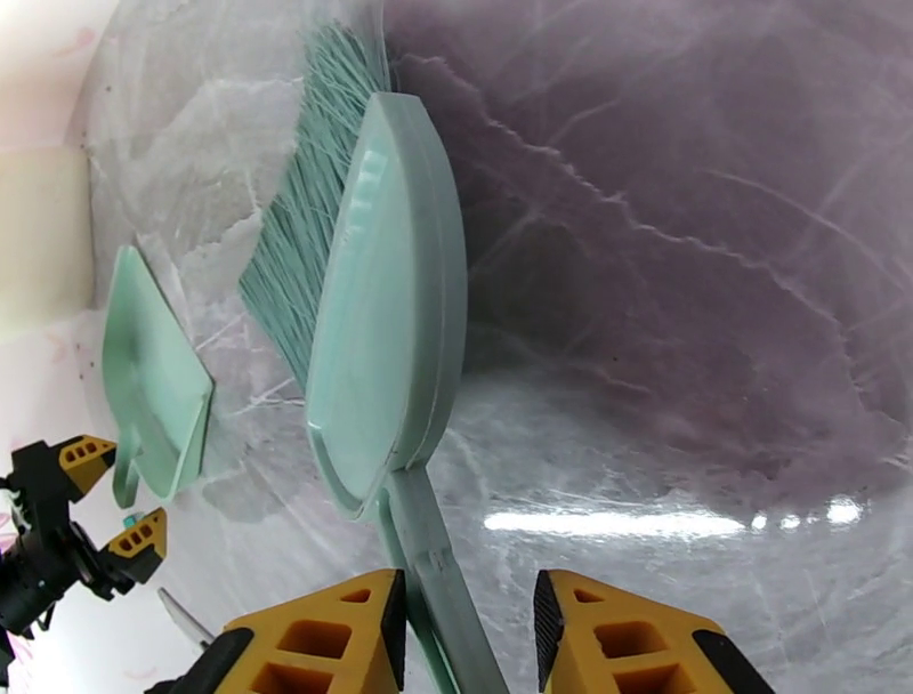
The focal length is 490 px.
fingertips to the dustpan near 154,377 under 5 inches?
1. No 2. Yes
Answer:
1
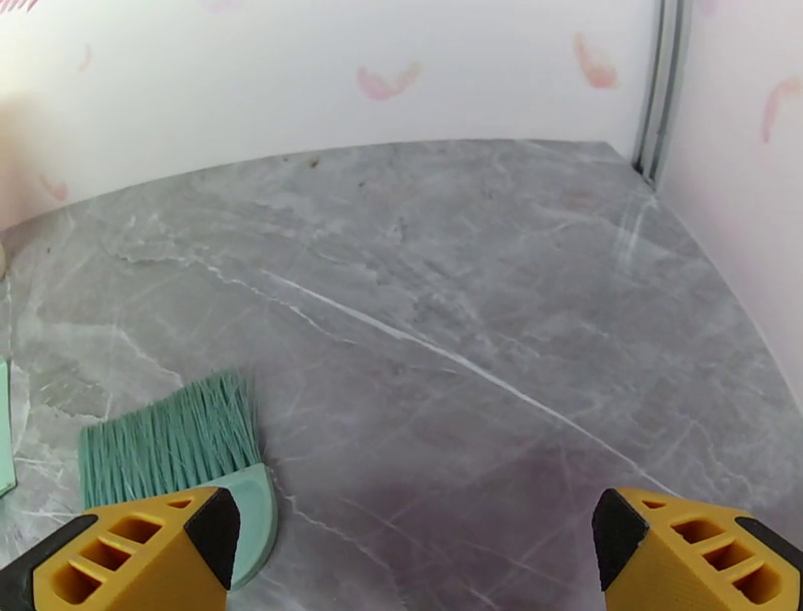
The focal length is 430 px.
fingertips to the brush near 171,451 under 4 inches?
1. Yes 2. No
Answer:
2
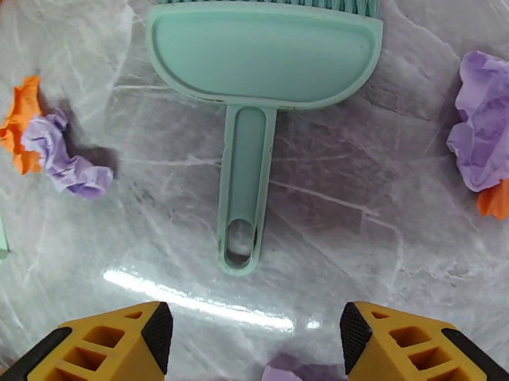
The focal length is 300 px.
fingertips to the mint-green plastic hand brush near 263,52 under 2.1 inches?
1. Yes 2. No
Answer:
2
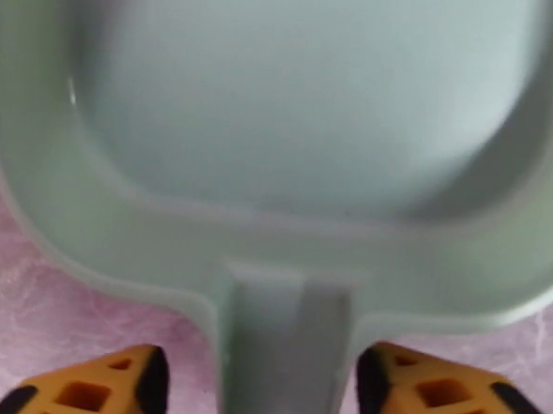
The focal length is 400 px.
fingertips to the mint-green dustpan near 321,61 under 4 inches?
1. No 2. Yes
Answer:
2
